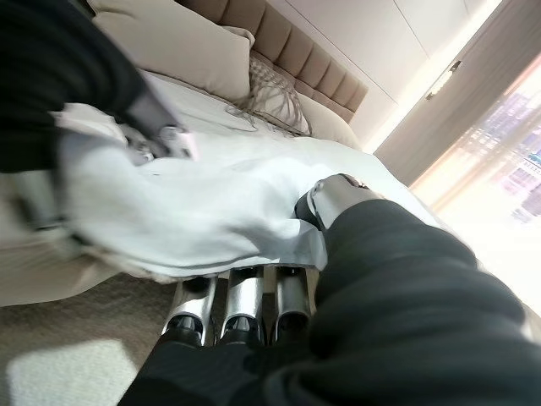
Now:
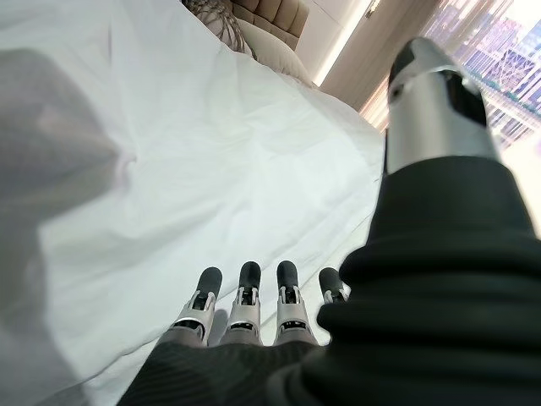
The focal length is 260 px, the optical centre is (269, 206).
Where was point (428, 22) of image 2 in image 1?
[491, 108]
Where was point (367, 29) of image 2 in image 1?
[426, 109]
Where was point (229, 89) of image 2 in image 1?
hidden
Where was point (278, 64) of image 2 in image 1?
[333, 136]
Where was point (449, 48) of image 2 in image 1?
[516, 135]
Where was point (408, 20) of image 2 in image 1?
[472, 105]
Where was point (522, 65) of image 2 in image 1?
out of view
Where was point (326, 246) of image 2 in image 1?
out of view
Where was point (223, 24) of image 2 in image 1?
[284, 99]
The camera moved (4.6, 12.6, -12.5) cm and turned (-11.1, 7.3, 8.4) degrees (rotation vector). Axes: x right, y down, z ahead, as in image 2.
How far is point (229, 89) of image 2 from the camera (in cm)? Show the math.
In image 1: hidden, so can't triangulate
Estimated depth: about 65.4 cm
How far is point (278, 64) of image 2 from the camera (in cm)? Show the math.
In image 1: (333, 136)
Lens distortion: small
Without the rotation = (333, 136) rotated by (11.1, -7.3, -8.4) degrees = (287, 74)
Shift in y = 74 - 64 = 10 px
Pixels from centre = 74 - 206 = -132 px
Depth = (focal length * move down - pixels from centre * move ahead) / shift = (260 * 12.6 - (-132) * (-12.5)) / 10 = (3276 - 1650) / 10 = 1626 / 10 = 162.6 cm
